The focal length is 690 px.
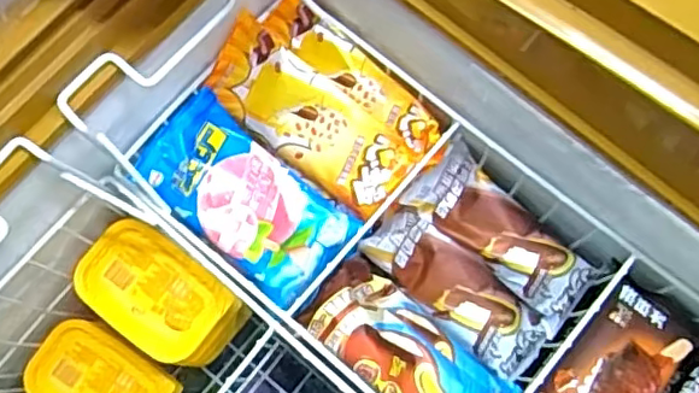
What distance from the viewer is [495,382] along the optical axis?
22.27 inches

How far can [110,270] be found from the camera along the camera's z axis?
0.586 meters

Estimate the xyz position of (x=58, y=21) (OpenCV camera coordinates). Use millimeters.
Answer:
(-188, -113, 443)

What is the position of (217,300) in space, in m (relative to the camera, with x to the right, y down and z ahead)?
(-0.112, 0.088, 0.582)

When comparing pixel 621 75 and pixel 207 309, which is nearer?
pixel 621 75

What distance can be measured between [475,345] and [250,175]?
0.238m

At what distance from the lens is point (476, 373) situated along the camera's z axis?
56.4cm

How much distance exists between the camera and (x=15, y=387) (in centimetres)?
62.9

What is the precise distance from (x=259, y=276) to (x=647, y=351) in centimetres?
30.1

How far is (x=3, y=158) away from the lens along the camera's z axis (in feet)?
1.473

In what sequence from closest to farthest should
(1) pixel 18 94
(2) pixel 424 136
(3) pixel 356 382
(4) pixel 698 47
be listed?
(4) pixel 698 47, (1) pixel 18 94, (3) pixel 356 382, (2) pixel 424 136

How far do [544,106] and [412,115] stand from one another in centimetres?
13.3

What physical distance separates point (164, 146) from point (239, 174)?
0.225 ft

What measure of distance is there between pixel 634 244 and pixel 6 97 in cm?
45.3

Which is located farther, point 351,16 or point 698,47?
point 351,16

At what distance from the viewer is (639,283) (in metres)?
0.547

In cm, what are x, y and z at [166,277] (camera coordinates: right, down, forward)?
(-15.6, 6.9, 58.6)

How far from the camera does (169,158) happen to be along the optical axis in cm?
56.3

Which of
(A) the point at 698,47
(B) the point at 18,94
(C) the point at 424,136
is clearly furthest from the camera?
(C) the point at 424,136

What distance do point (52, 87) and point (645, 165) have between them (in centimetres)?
39.3

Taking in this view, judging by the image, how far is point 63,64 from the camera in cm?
45.4

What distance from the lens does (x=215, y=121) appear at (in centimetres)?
55.7
